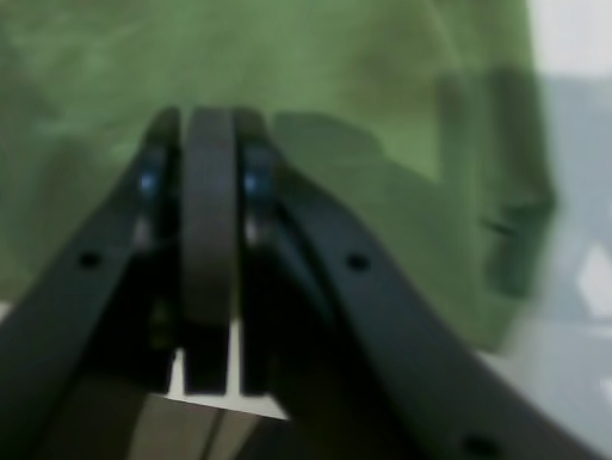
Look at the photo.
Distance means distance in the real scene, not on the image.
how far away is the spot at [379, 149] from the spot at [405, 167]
9 millimeters
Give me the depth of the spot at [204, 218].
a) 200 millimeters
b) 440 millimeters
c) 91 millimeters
c
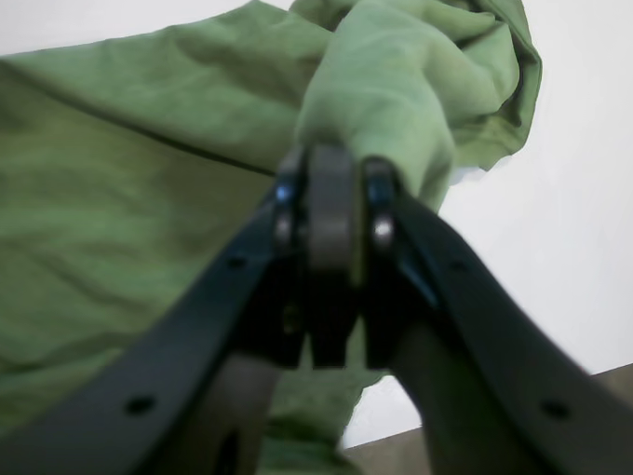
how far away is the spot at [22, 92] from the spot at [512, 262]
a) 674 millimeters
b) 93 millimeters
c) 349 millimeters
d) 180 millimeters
c
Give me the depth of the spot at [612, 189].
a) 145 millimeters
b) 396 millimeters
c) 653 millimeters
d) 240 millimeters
b
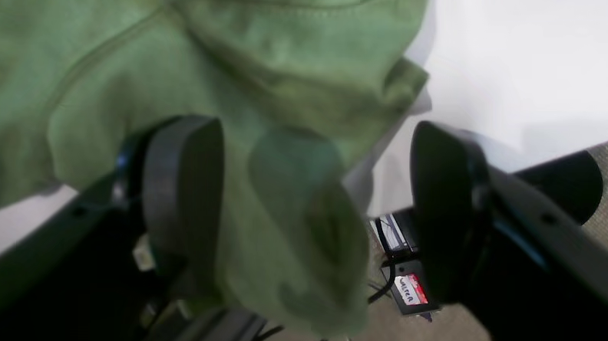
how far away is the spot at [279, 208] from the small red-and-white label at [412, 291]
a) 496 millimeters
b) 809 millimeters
b
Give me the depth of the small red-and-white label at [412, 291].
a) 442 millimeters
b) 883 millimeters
b
